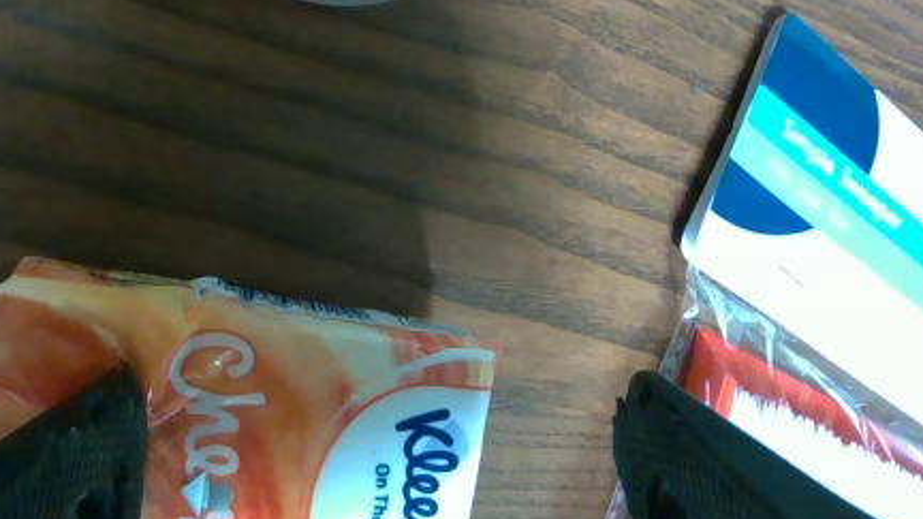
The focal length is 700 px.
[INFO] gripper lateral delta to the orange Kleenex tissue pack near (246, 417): left by 2cm
